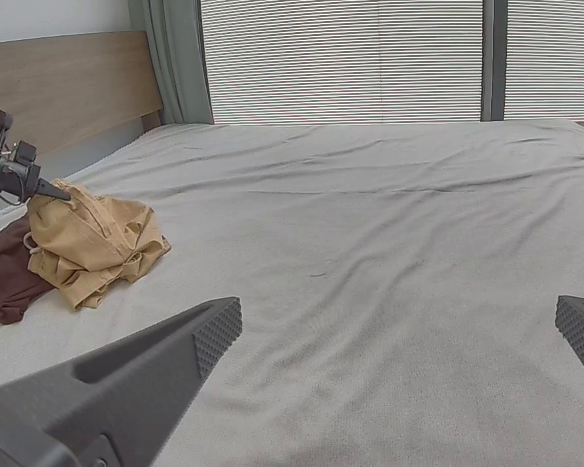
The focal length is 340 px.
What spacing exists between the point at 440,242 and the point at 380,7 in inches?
47.01

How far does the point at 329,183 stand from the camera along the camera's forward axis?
2.969 feet

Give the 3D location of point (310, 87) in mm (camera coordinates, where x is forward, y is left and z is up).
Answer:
(1514, -67, 679)

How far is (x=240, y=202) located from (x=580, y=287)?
2.456ft

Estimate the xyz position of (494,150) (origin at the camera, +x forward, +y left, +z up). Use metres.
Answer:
(0.933, -0.644, 0.243)

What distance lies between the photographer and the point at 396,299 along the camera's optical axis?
508 mm

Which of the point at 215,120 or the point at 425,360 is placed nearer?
the point at 425,360

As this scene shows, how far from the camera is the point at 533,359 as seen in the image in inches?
13.83

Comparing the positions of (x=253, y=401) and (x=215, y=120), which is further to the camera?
(x=215, y=120)

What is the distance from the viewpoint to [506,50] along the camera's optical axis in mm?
1058

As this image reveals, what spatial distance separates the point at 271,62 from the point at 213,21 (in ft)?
1.22

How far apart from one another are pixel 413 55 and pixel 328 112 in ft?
1.60

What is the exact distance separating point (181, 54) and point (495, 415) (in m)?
1.70

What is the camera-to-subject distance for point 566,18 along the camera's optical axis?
2.967ft

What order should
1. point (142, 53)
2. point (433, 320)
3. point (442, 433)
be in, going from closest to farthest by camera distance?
point (442, 433) → point (433, 320) → point (142, 53)

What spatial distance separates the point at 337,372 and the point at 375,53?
4.510ft

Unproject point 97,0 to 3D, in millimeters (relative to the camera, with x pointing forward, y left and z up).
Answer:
(1248, 945, 927)

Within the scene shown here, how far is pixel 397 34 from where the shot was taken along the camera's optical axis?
127.5 cm

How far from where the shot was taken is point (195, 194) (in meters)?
0.94

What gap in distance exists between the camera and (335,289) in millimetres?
557

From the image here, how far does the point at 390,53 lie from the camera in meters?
1.33

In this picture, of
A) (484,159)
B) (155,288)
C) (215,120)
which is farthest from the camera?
(215,120)

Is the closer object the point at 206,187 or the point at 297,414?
the point at 297,414
